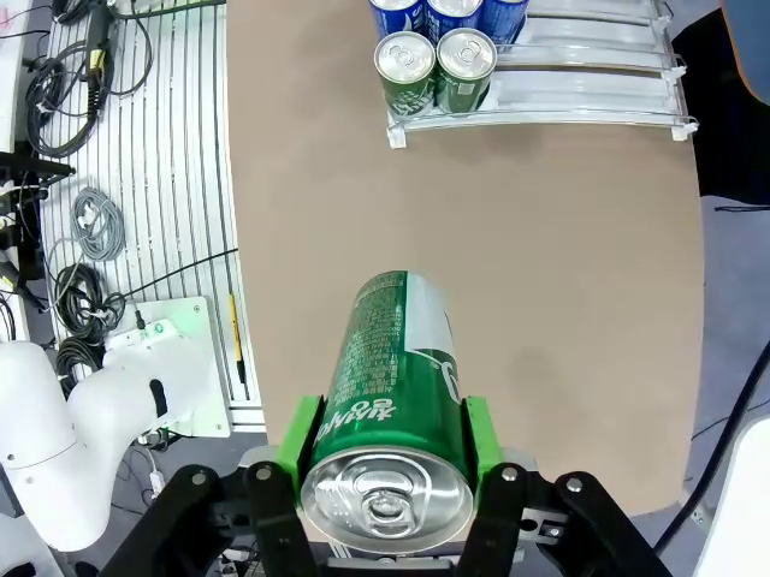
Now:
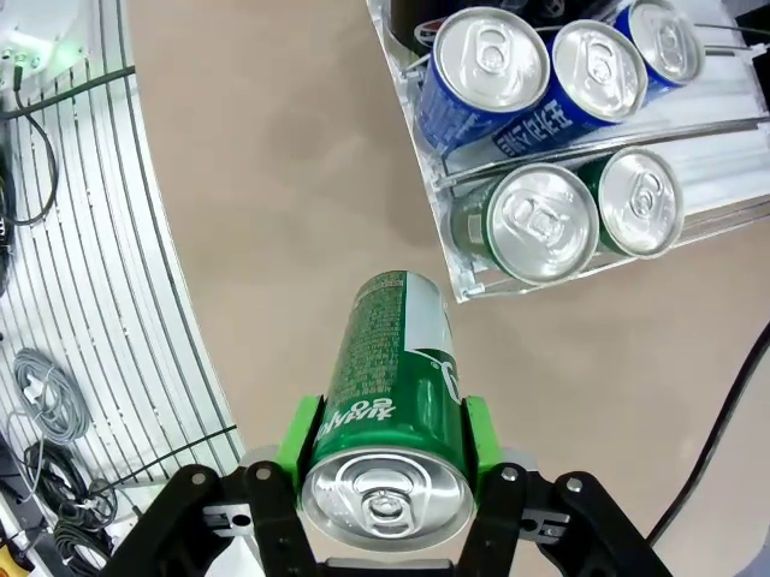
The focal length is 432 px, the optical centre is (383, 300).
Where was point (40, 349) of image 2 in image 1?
[101, 187]
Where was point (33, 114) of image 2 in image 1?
[141, 20]
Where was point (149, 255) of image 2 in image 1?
[205, 125]
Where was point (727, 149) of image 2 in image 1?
[619, 85]
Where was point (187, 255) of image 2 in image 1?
[233, 103]
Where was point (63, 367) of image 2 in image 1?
[116, 201]
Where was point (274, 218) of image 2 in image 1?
[290, 87]
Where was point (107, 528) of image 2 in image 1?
[108, 339]
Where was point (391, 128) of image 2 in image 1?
[369, 44]
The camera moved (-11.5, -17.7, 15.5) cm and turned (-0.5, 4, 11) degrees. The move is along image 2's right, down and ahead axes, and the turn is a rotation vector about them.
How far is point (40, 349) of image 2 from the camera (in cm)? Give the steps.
Same point in image 1: (101, 187)
Lens distortion: too large to triangulate
Estimated depth ≈ 47.6 cm
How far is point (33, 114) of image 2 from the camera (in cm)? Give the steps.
Same point in image 1: (141, 20)
Lens distortion: too large to triangulate
Estimated depth ≈ 41.5 cm
